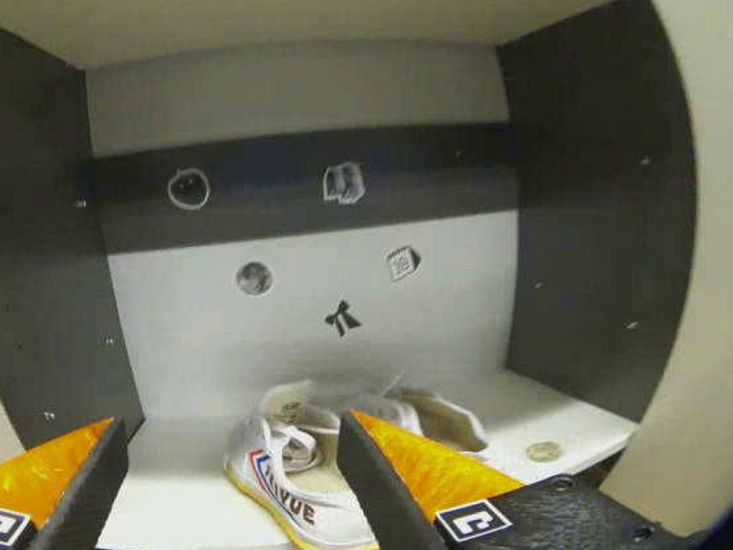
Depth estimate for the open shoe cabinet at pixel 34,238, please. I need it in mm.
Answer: 233 millimeters.
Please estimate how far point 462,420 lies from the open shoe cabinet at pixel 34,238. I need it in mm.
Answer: 354 millimeters.
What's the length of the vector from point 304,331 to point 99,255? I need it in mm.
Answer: 251 millimeters.
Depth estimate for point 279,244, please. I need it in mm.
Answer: 444 millimeters.
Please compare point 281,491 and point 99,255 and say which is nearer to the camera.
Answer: Point 281,491.
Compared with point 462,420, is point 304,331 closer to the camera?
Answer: No.
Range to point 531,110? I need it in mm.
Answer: 423 millimeters.
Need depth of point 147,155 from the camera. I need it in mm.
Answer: 374 millimeters.
